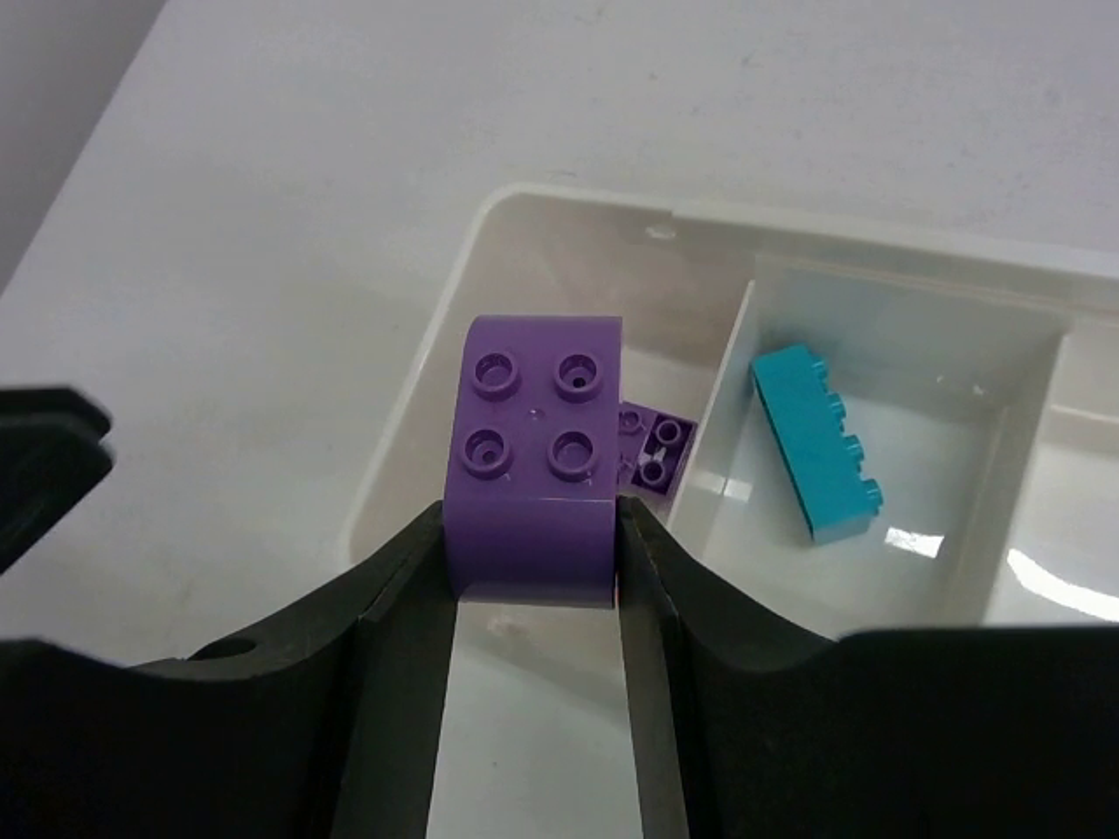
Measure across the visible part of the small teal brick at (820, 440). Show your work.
Actual size ≈ 2.1 cm
Opposite edges: (783, 455), (843, 432)
Size in the image = √((843 − 783)² + (455 − 432)²) = 64 px
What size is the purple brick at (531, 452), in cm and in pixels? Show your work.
Actual size ≈ 5.6 cm
Opposite edges: (526, 602), (537, 318)
Size in the image = √((537 − 526)² + (602 − 318)²) = 284 px
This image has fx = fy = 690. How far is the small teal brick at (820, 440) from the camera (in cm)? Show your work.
Depth = focal length × actual size ÷ size in the image = 690 × 2.1 ÷ 64 = 22.6 cm
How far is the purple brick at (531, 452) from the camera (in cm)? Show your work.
Depth = focal length × actual size ÷ size in the image = 690 × 5.6 ÷ 284 = 13.6 cm
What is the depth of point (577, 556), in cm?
12.3
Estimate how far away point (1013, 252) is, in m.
0.168
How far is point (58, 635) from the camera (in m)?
0.366
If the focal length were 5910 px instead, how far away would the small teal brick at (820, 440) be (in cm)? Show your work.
Depth = focal length × actual size ÷ size in the image = 5910 × 2.1 ÷ 64 = 193.9 cm
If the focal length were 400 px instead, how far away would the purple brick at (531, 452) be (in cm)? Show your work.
Depth = focal length × actual size ÷ size in the image = 400 × 5.6 ÷ 284 = 7.9 cm
